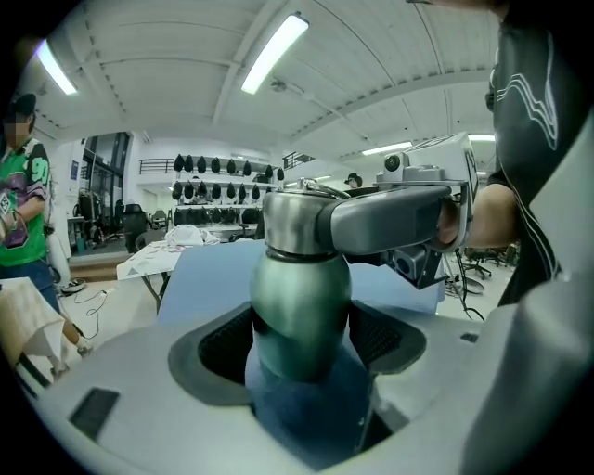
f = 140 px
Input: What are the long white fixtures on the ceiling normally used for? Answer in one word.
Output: Lighting
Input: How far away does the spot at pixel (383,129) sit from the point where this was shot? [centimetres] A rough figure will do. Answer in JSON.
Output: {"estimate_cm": 236}
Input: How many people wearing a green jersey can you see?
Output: Just one.
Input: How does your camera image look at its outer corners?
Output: The corners are black, as the wide-angle view fades out there.
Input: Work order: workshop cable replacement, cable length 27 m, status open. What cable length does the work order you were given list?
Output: The work order lists a cable length of 27 m.
